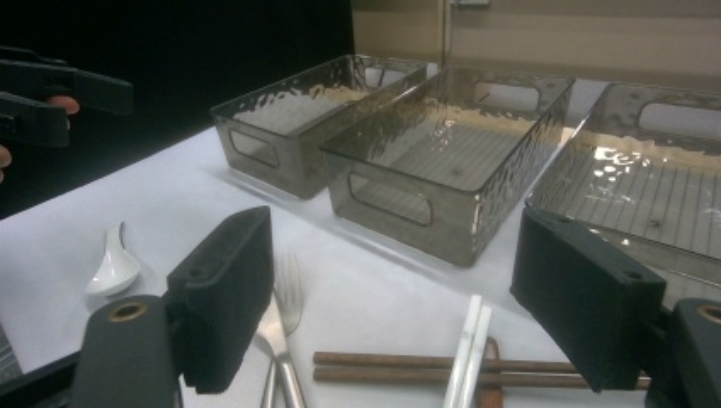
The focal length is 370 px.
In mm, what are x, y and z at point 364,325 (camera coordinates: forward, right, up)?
(267, 3, -88)

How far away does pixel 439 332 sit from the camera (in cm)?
25.6

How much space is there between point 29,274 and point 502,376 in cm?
42.4

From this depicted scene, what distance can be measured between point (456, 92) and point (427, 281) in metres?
0.30

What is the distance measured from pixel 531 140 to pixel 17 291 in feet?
1.59

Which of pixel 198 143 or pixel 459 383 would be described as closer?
pixel 459 383

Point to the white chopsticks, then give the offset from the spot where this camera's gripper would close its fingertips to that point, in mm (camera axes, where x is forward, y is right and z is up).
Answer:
(468, 357), offset (109, 56, -86)

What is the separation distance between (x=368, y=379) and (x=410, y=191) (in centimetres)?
13.6

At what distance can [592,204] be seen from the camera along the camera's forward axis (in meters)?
0.34

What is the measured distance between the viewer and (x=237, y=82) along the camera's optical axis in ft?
2.14

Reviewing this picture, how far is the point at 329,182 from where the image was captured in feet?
1.16

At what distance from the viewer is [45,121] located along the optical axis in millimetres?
204

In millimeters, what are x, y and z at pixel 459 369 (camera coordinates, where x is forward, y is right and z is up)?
(217, 59, -97)

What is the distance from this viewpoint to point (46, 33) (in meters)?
0.44

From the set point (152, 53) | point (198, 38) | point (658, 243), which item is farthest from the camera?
point (198, 38)

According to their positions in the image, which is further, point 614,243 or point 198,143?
point 198,143

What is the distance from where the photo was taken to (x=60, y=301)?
319 millimetres

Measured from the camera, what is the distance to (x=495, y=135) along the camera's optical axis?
473 mm

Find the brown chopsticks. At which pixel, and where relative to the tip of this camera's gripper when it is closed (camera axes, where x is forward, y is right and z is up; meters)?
(391,366), offset (0.120, 0.011, -0.096)
